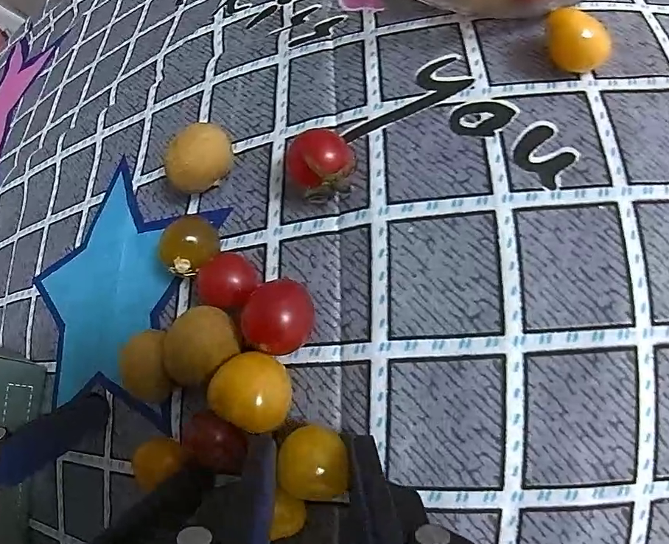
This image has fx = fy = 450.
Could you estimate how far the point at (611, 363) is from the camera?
Roughly 10.5 cm.
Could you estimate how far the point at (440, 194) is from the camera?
Roughly 13.9 cm.
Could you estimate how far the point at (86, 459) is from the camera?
Roughly 16.7 cm.
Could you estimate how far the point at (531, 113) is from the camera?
Roughly 13.5 cm.
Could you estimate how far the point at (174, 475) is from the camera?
Roughly 12.7 cm.
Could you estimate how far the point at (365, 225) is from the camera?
Roughly 14.5 cm.
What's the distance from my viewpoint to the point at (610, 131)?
Roughly 12.3 cm.
